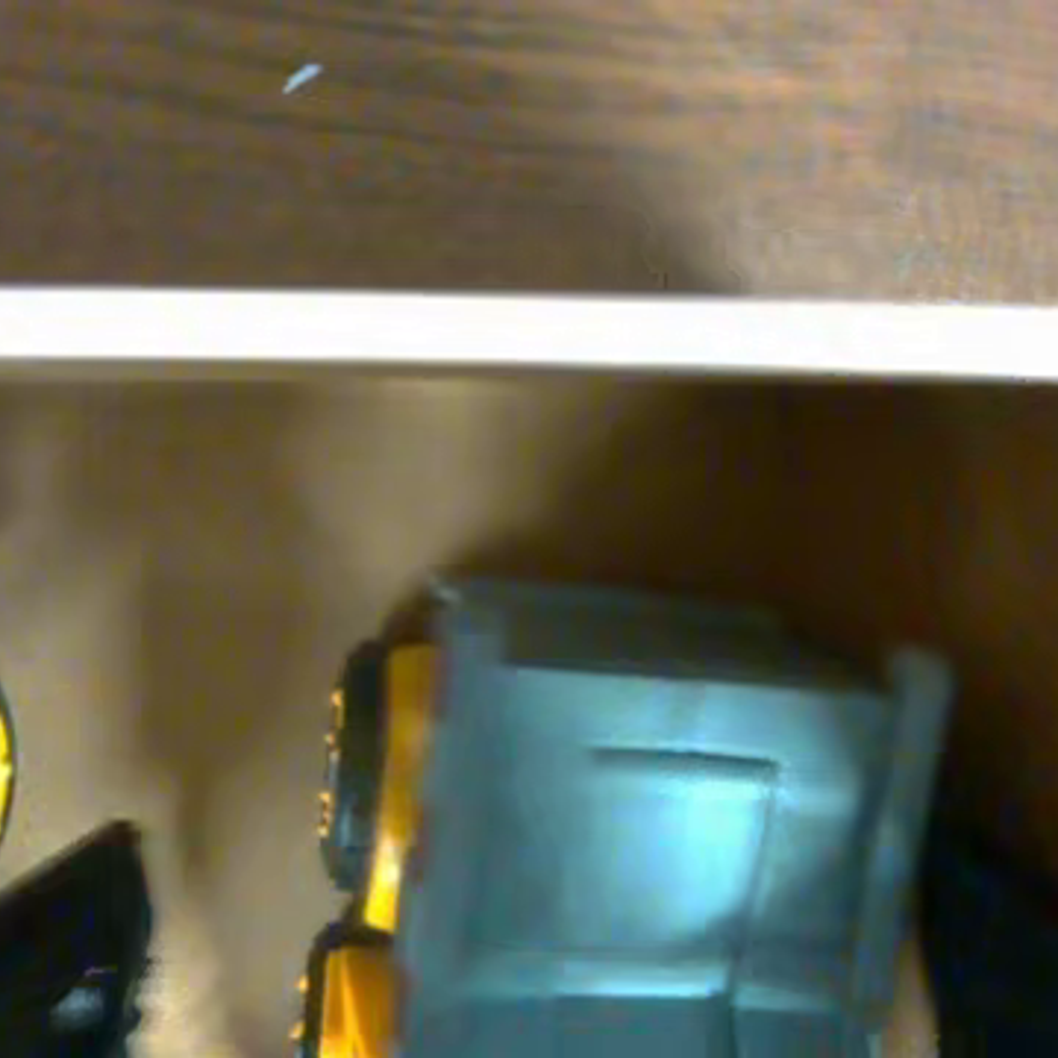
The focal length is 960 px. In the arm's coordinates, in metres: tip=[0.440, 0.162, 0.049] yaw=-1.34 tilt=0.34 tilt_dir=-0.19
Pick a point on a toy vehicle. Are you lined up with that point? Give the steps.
Toy vehicle: pixel (624, 797)
Going straight down, the gripper lands at: (506, 875)
Offset right in the image ≈ 0.008 m
Offset up in the image ≈ 0.015 m
Image right, in the arm's axes = (cos(yaw), sin(yaw)) = (cos(-1.34), sin(-1.34)) = (0.229, -0.973)
Image up, in the arm's axes = (-sin(yaw), cos(yaw)) = (0.973, 0.229)
Move = offset right × image right + offset up × image up = 0.008 × (0.229, -0.973) + 0.015 × (0.973, 0.229) = (0.016, -0.004) m
Goal = tip + move = (0.440, 0.162) + (0.016, -0.004) = (0.456, 0.158) m
Distance to move = √(0.016² + (-0.004)²) = 0.016 m
Lined up (within 0.02 m)? 0.016 < 0.02, so yes
